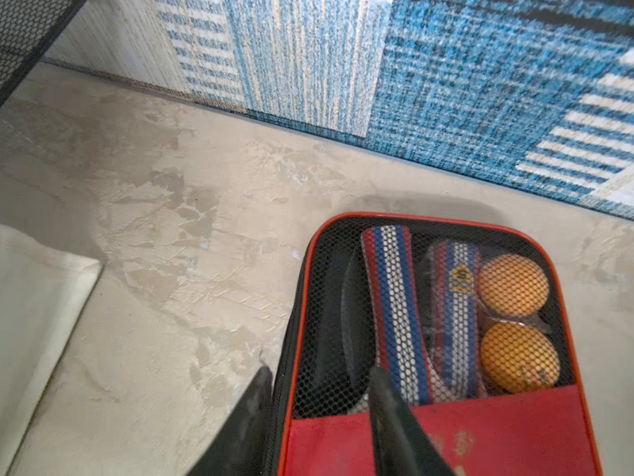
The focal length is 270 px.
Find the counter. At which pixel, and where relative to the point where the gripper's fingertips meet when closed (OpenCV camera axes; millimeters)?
(151, 255), offset (-137, -36, 127)

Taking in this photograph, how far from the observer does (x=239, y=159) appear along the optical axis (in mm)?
255

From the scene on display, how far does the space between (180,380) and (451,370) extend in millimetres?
178

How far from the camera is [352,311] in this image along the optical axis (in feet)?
0.574

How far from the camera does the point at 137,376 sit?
0.190m

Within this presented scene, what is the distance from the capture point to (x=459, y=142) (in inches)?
9.56

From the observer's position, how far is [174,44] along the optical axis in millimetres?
253

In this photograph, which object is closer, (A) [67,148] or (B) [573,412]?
(B) [573,412]

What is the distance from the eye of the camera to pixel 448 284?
177 mm

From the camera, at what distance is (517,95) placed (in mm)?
193

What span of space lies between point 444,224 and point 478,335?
71 mm

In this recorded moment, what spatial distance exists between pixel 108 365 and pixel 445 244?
25.2cm

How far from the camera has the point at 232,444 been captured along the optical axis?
6.7 cm

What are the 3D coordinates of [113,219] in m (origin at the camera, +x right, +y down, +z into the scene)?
(-0.176, -0.015, 0.236)

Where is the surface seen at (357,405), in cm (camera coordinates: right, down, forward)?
(2.3, 8.9, 15.2)

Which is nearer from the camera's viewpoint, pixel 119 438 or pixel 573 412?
pixel 573 412

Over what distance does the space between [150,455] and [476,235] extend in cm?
25.6

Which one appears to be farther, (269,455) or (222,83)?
(222,83)
